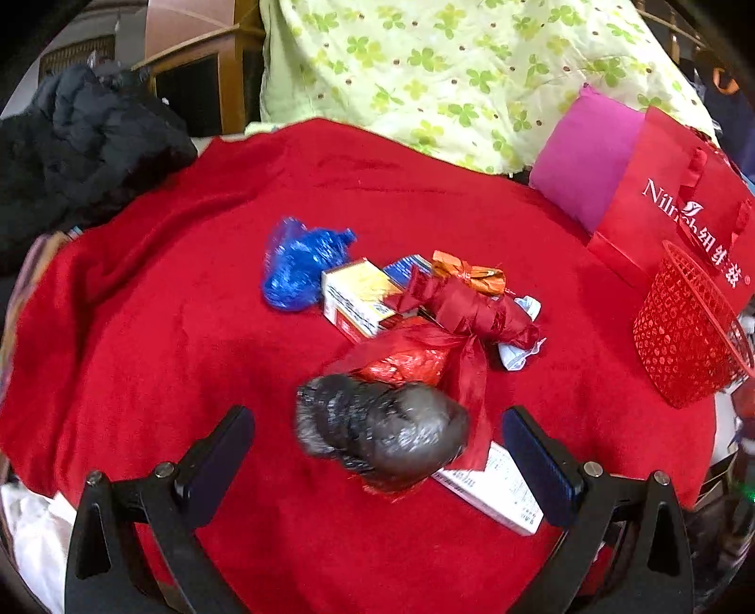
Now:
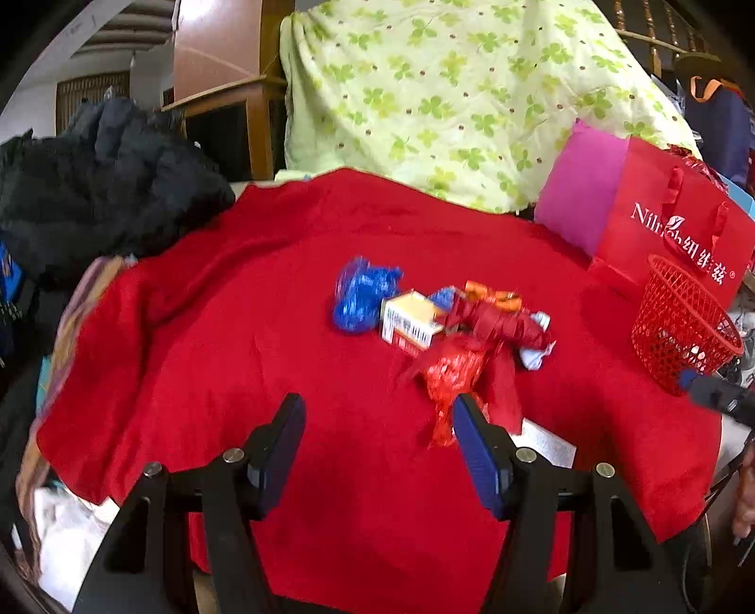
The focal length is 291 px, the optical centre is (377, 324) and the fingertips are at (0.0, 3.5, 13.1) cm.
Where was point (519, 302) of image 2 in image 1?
[502, 281]
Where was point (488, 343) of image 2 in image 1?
[455, 338]
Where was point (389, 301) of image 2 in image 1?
[330, 273]
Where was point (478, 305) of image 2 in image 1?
[444, 285]
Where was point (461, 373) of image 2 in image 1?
[415, 377]
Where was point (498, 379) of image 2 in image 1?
[463, 390]
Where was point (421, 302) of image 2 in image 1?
[372, 276]
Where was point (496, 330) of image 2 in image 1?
[466, 320]
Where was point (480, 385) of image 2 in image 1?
[439, 393]
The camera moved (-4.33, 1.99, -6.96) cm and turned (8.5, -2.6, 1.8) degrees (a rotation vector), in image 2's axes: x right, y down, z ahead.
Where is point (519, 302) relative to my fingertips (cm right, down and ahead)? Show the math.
Same point in image 1: (502, 281)
Lens distortion: small
With the camera's turn undone = (502, 281) rotated by (-8.5, 2.6, -1.8) degrees = (516, 320)
Shift in y = 320 - 302 = 18 px
Pixels from centre = 320 - 324 = -4 px
Depth = (focal length * move down - pixels from centre * move ahead) / shift = (291 * 1.99 - (-4) * (-6.96)) / 18 = (579.09 - 27.84) / 18 = 551.25 / 18 = 30.6 cm
Right of the camera: about 16.5 cm
Down from the camera: about -2.5 cm
From the fingertips = (right, down, depth) - fingertips = (16.5, -2.5, 30.6) - (0.0, 3.5, 13.1) = (16.5, -6.0, 17.5) cm
If I closed now, would that point be between the fingertips? no
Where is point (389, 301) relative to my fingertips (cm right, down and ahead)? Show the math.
Same point in image 1: (330, 273)
Lens distortion: small
With the camera's turn undone = (330, 273) rotated by (-8.5, 2.6, -1.8) degrees = (343, 318)
Shift in x = 343 - 389 = -46 px
Pixels from centre = 343 - 377 = -34 px
Depth = (focal length * move right - pixels from centre * move ahead) / shift = (291 * (-4.33) - (-34) * (-6.96)) / (-46) = (-1260.03 - 236.64) / (-46) = -1496.67 / (-46) = 32.5 cm
Right of the camera = (x - centre x) * depth / focal length = (389 - 377) * 32.5 / 291 = 1.3 cm
Down from the camera = (y - centre y) * depth / focal length = (301 - 324) * 32.5 / 291 = -2.6 cm
From the fingertips = (right, down, depth) - fingertips = (1.3, -2.6, 32.5) - (0.0, 3.5, 13.1) = (1.3, -6.1, 19.4) cm
If I closed now, would that point be between the fingertips? no
